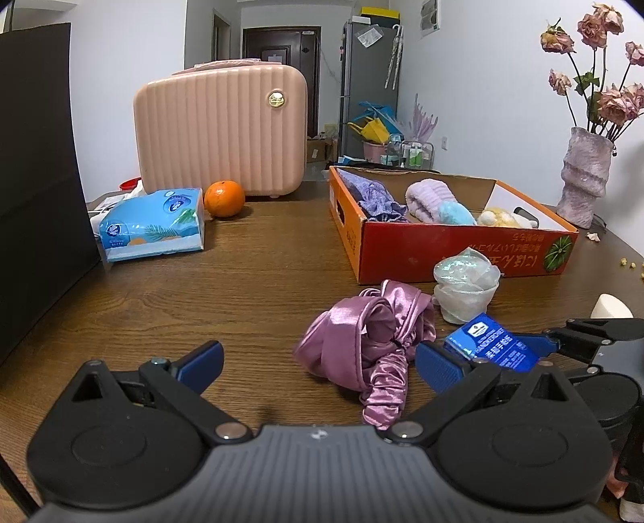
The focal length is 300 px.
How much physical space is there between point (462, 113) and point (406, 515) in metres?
1.897

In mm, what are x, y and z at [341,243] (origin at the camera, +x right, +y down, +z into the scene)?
(26, -32, 382)

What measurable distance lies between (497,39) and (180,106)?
148.8 centimetres

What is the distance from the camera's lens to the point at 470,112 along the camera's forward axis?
1362 millimetres

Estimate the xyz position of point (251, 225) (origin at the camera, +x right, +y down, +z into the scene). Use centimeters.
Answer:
(-10.0, -6.4, 42.6)

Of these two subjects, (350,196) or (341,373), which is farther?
(350,196)

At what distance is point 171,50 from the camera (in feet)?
6.042

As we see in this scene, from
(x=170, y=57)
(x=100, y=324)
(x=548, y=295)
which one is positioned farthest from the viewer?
(x=170, y=57)

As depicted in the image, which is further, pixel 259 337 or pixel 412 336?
pixel 259 337

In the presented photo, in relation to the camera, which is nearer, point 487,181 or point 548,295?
point 548,295

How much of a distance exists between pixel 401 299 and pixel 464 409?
14.6 cm

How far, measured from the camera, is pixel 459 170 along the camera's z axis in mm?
1573

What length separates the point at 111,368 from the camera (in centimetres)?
19.3

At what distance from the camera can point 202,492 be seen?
39 millimetres

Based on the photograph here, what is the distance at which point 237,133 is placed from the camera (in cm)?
43.7

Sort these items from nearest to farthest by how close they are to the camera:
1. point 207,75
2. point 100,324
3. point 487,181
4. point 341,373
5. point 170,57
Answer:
point 341,373 → point 100,324 → point 207,75 → point 487,181 → point 170,57

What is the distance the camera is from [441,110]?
1727mm

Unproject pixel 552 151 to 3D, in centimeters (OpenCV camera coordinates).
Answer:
(86.3, -44.1, 80.8)

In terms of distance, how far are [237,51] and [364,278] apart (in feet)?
15.091

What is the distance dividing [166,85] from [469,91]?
1.622 m

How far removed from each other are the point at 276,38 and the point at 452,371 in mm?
4935

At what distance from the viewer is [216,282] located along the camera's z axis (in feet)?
0.993

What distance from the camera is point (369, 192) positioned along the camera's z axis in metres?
0.335
